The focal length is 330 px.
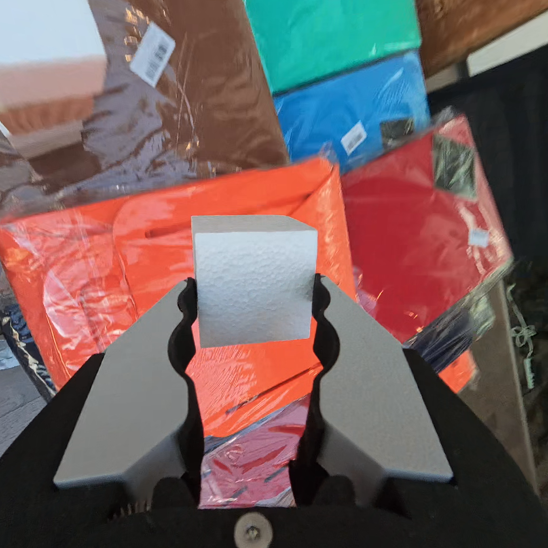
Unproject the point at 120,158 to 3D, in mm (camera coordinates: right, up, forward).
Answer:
(-150, 109, 323)

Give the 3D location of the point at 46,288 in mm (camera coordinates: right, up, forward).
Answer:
(-187, -13, 257)

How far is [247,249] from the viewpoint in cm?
12.9

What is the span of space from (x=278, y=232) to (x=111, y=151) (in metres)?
0.265

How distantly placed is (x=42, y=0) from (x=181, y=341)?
0.144 m

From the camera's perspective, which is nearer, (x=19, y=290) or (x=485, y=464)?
(x=485, y=464)

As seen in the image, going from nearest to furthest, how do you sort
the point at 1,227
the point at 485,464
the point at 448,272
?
the point at 485,464 → the point at 1,227 → the point at 448,272

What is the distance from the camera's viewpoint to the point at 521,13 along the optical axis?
2.643 feet

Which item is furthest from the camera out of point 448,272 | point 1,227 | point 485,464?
point 448,272

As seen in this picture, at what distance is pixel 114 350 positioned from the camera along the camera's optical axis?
88 mm

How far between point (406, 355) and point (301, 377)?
0.301 m

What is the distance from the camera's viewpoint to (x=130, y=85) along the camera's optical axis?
323 mm

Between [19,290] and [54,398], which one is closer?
[54,398]

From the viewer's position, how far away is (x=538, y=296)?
8.143 feet

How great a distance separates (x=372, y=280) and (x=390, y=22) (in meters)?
0.416

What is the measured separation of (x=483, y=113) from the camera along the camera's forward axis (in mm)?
847

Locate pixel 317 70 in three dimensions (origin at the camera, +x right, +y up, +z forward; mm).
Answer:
(59, 284, 501)

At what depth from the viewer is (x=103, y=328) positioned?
274 mm

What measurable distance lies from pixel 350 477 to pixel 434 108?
102.9 centimetres

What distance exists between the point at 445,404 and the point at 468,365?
808 mm

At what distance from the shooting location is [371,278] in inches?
18.78

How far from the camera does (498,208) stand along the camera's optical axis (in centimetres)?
88.4

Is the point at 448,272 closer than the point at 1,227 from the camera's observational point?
No
